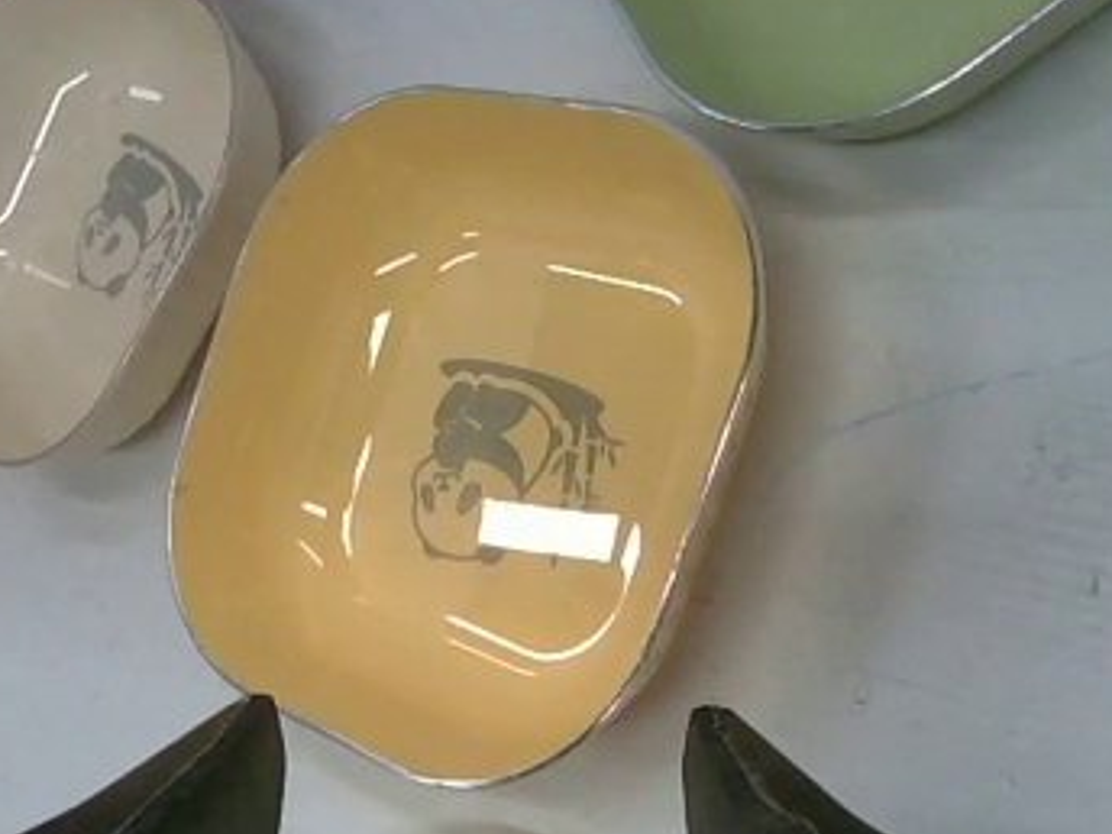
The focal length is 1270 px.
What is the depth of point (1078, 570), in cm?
22.9
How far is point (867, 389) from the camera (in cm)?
25.5
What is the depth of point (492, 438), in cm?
30.3
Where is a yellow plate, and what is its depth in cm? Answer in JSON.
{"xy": [480, 379], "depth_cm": 30.7}
